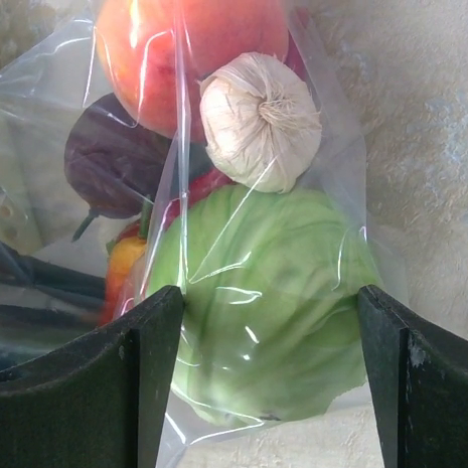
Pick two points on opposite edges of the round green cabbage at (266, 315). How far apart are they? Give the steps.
Actual size ≈ 7.8 cm
Endpoints: (252, 191), (279, 419)
Size in the image = √((279 − 252)² + (419 − 191)²) = 230 px
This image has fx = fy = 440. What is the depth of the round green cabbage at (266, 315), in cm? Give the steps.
Depth = focal length × actual size / size in the image = 440 × 7.8 / 230 = 14.9 cm
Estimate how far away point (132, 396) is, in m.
0.096
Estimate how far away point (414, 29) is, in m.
0.178
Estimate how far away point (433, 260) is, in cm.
19.2
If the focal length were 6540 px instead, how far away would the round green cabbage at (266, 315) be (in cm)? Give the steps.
Depth = focal length × actual size / size in the image = 6540 × 7.8 / 230 = 221.8 cm
